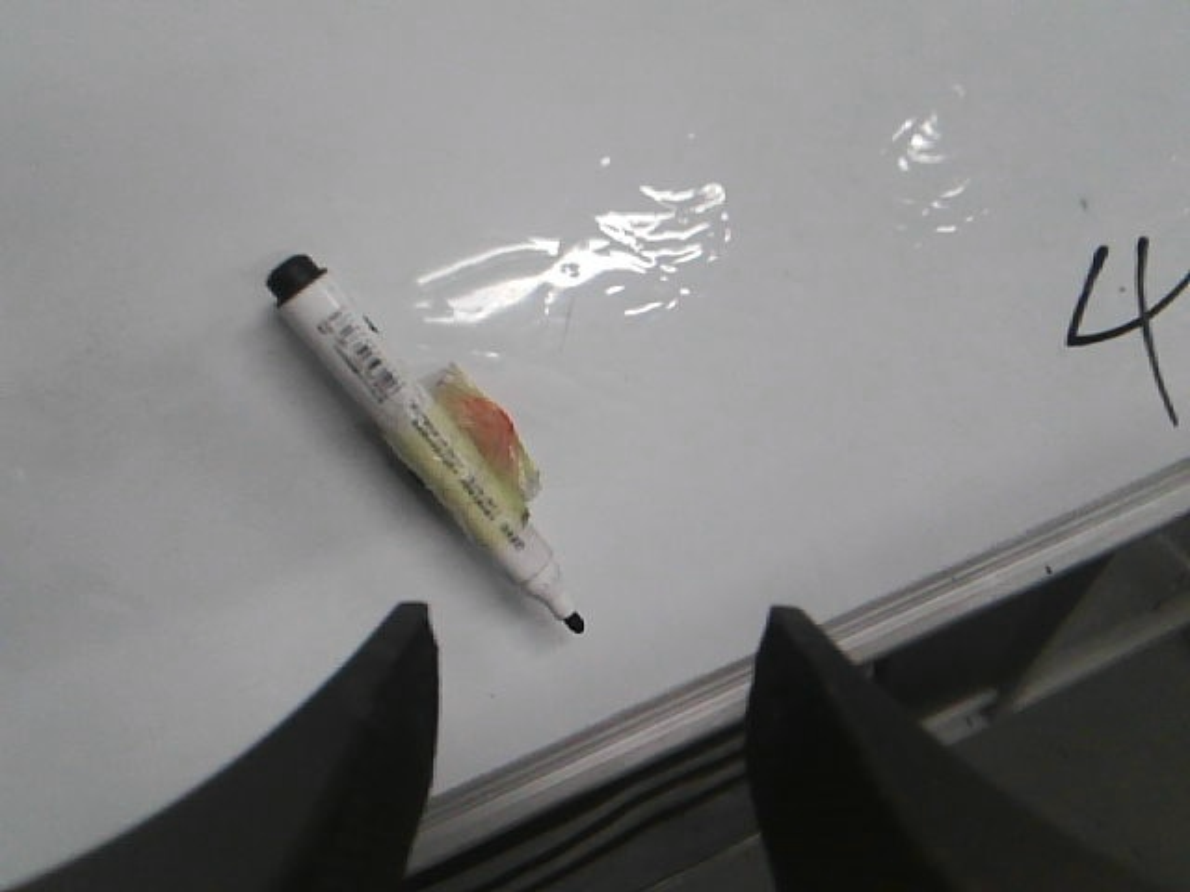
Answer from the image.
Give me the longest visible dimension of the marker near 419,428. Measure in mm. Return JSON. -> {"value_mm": 131}
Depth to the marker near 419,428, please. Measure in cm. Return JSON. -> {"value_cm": 23.9}
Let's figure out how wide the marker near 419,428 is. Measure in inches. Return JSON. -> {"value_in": 0.7}
